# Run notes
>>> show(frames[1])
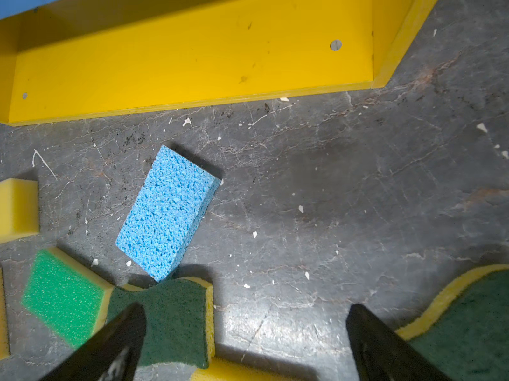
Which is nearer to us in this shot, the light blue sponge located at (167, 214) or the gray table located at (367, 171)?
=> the gray table
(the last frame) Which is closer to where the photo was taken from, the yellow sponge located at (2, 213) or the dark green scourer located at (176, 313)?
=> the dark green scourer
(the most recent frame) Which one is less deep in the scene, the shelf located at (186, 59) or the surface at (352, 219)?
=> the surface at (352, 219)
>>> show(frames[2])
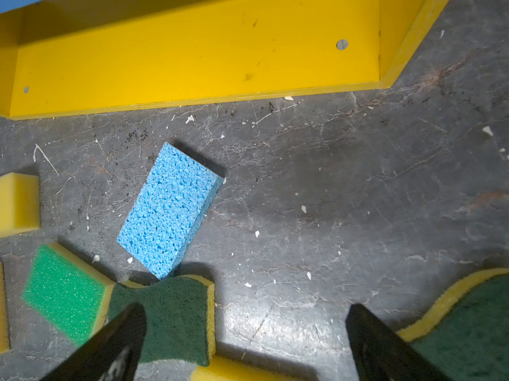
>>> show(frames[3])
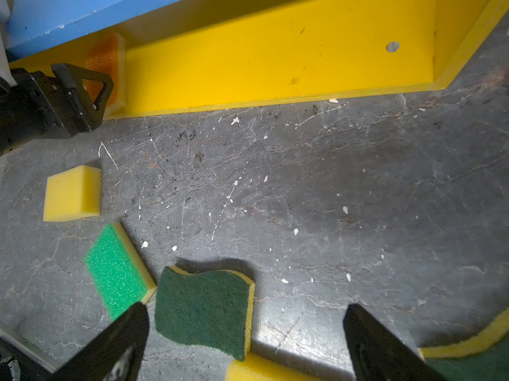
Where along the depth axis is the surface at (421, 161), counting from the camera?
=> 18.8 centimeters
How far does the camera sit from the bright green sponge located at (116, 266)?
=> 27.4 centimeters
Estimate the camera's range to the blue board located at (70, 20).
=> 16.0 centimeters
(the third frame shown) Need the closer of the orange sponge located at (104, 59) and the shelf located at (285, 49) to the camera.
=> the shelf
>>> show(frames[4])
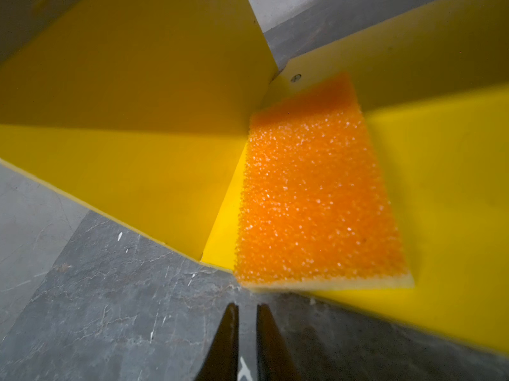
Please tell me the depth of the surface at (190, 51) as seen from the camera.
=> 13.7 centimeters
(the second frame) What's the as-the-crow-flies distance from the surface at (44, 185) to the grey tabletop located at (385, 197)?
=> 42.1 centimeters
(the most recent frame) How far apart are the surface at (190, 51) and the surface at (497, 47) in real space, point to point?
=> 16.8 centimeters
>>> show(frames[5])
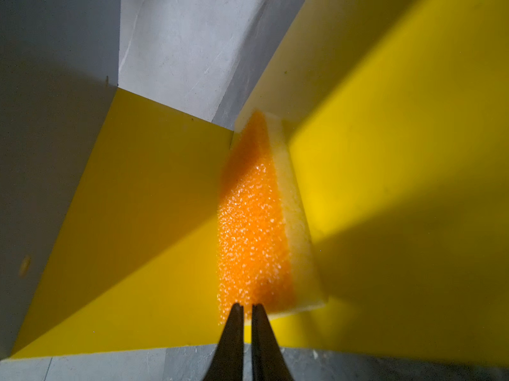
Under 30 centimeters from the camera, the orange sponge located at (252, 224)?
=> yes
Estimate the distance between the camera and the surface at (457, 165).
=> 6.3 centimeters
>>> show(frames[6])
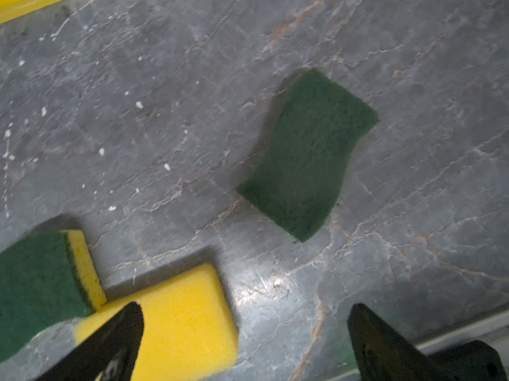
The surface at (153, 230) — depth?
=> 18.5 centimeters
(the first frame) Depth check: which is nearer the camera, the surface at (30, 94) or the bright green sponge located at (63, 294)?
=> the bright green sponge located at (63, 294)
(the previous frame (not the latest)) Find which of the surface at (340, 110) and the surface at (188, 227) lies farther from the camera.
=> the surface at (188, 227)
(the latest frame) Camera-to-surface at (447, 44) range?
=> 19.2 centimeters
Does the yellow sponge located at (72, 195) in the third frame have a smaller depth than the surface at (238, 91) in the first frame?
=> no
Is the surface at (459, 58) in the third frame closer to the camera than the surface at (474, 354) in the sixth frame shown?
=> yes
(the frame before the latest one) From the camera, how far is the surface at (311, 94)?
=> 12.9 centimeters
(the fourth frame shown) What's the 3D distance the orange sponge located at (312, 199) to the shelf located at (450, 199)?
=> 5.5 centimeters
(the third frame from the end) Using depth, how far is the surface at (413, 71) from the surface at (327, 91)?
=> 5.3 centimeters
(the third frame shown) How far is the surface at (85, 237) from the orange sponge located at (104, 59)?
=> 26.7 centimeters
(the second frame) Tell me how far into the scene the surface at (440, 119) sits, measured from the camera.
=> 18.3 centimeters
